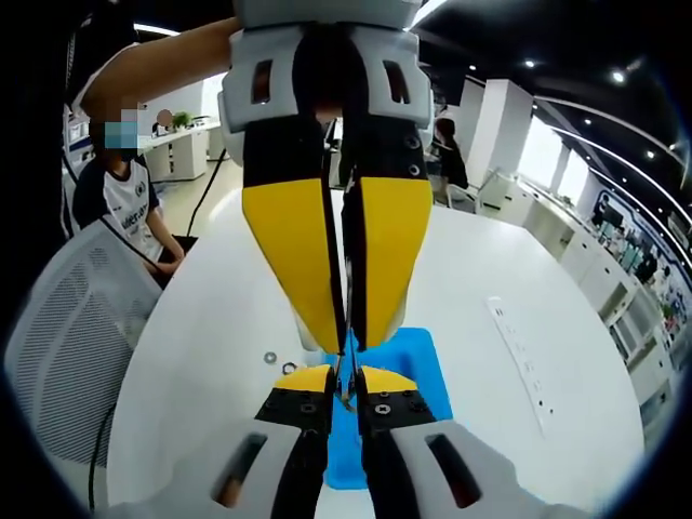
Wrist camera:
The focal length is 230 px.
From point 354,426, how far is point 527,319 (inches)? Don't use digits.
sixteen inches
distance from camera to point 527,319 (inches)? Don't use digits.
fourteen inches
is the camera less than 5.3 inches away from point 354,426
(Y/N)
N
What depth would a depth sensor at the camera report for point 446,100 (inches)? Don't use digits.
fifty inches
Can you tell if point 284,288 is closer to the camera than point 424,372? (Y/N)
Y
